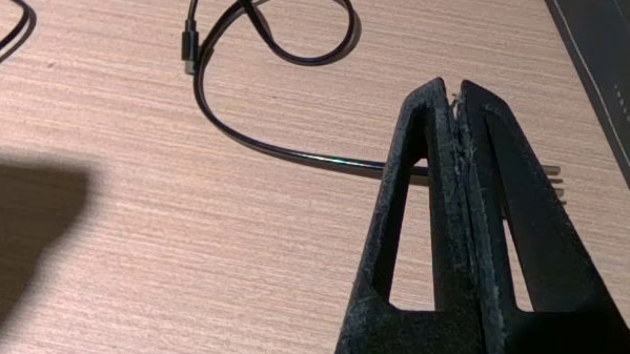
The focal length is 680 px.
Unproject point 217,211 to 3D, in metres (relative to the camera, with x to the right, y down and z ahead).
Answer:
(-0.043, 0.015, 0.312)

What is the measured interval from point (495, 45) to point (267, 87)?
0.428ft

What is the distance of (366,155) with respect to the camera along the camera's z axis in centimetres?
32.8

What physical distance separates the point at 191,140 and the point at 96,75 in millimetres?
68

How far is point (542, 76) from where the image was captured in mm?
357

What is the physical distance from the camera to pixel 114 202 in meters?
0.316

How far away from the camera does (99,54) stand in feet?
1.210

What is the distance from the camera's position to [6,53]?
369 mm

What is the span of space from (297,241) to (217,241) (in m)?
0.034

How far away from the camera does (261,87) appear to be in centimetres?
35.4

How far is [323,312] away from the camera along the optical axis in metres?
0.282

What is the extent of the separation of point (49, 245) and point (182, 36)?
0.125 metres

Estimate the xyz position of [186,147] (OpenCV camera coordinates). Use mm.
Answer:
(-60, -15, 332)

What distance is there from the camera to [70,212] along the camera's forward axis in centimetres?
31.2

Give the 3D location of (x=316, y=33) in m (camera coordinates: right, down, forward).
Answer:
(0.001, -0.081, 0.377)

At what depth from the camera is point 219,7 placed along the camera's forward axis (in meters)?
0.388

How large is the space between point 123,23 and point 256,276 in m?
0.174

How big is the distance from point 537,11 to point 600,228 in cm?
14.9
